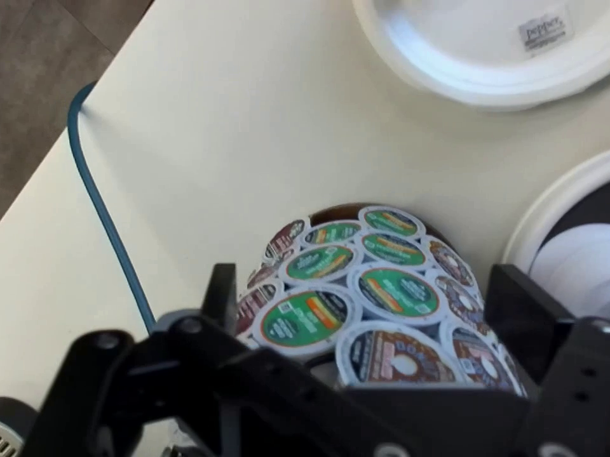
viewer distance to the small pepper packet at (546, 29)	34.7 cm.
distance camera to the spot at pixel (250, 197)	42.0 cm.
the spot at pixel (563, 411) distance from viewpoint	8.2 cm.
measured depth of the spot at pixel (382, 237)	29.9 cm.
